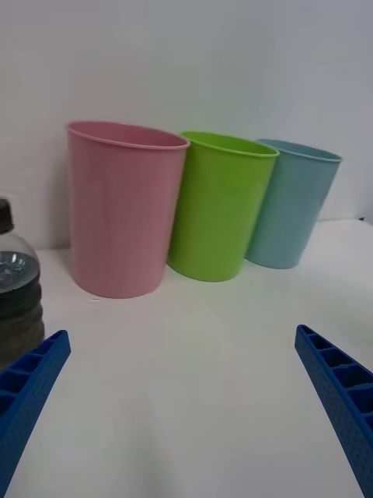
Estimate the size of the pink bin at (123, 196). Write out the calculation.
Real span ≈ 26.3 cm
Edge pixels: (104, 295), (129, 125)
Span in the image = sqrt((129 - 104)^2 + (295 - 125)^2) = 172 px
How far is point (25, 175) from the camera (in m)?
0.465
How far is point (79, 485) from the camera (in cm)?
22.5
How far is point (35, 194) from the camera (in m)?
0.484
